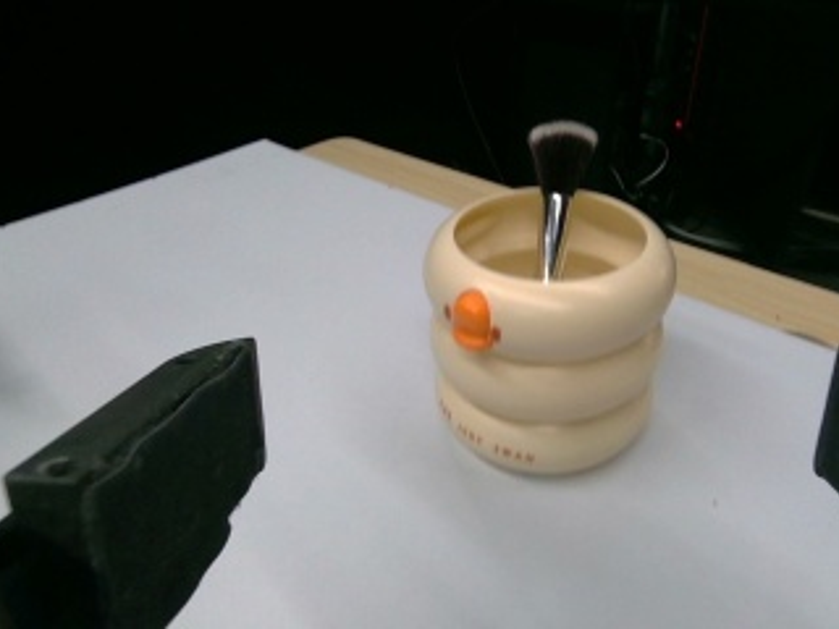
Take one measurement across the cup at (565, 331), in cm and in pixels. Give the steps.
True span ≈ 9.5 cm
Edge pixels: (431, 331), (662, 331)
Apparent span = 662 − 431 = 231 px
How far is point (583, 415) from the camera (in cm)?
22.6
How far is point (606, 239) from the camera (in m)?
0.267
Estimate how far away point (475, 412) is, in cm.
24.2
